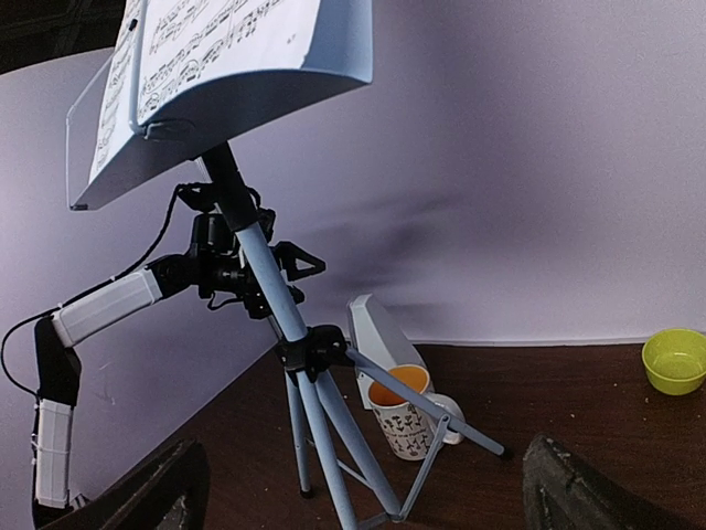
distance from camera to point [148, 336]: 782 millimeters
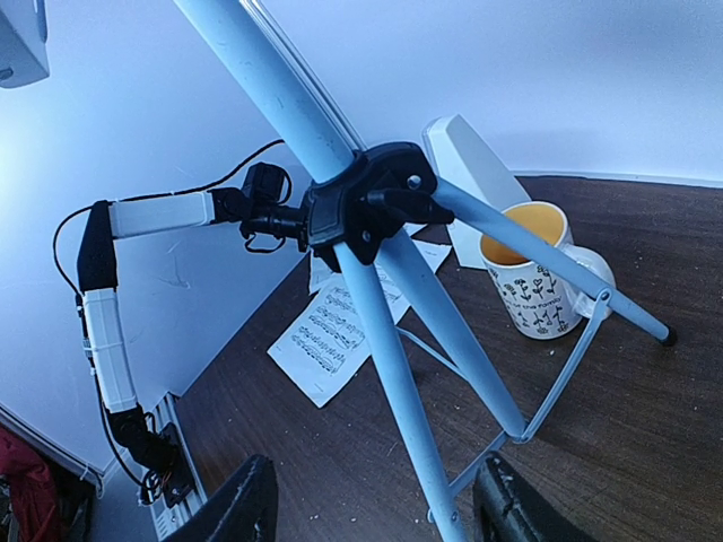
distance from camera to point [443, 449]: 347 millimeters
